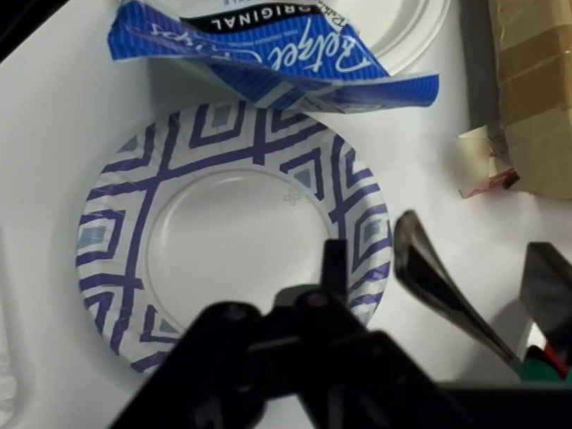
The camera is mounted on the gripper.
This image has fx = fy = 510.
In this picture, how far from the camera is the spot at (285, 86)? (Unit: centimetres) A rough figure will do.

Roughly 21 centimetres from the viewpoint.

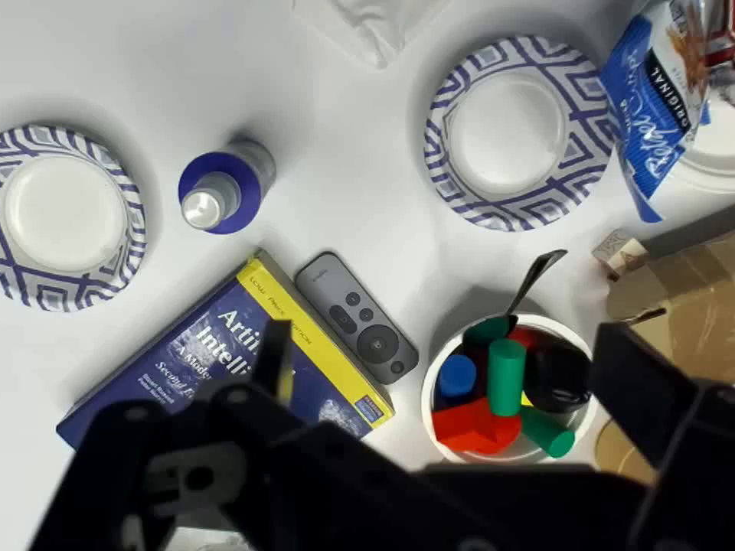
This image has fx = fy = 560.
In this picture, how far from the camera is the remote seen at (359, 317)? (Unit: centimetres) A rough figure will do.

Roughly 51 centimetres from the viewpoint.

